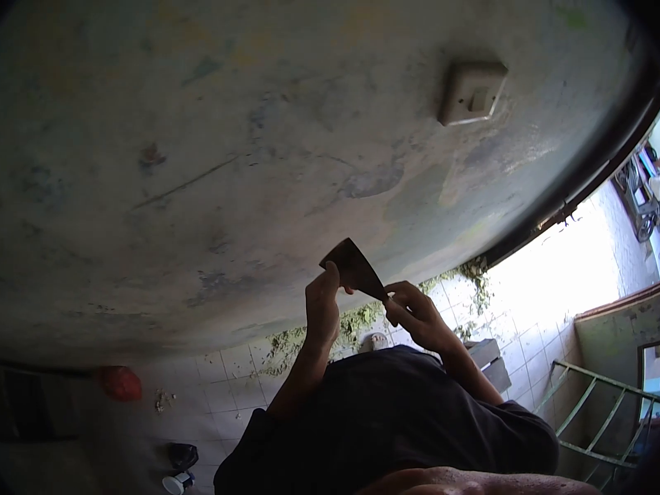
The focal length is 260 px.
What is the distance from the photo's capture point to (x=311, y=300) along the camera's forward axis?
0.400 metres

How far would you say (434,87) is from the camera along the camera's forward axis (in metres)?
0.188

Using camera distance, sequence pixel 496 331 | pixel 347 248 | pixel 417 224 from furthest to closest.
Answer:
1. pixel 496 331
2. pixel 417 224
3. pixel 347 248

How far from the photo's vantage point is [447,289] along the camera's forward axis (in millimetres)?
1500

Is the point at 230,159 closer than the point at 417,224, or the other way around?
the point at 230,159

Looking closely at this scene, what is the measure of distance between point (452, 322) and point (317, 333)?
1.354 meters

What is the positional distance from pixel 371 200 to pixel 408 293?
0.513ft

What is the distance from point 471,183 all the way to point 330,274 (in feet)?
1.024

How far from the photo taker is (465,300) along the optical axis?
1.460 meters

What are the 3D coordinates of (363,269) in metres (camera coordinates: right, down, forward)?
(0.050, 0.033, 0.384)

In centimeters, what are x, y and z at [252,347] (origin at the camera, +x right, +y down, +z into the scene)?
(-48.3, 63.4, 146.4)

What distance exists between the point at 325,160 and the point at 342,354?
1384 millimetres

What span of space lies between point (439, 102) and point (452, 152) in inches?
4.42

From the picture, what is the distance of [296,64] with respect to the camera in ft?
0.455

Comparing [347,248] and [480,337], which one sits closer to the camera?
[347,248]

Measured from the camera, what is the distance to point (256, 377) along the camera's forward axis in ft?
4.574

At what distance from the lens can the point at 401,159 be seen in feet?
0.956

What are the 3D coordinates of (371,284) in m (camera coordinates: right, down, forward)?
(0.066, 0.058, 0.395)

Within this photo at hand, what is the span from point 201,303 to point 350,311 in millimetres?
1099

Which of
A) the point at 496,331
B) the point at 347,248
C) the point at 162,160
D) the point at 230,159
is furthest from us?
the point at 496,331

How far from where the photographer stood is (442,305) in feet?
4.864

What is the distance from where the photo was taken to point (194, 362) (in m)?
1.456
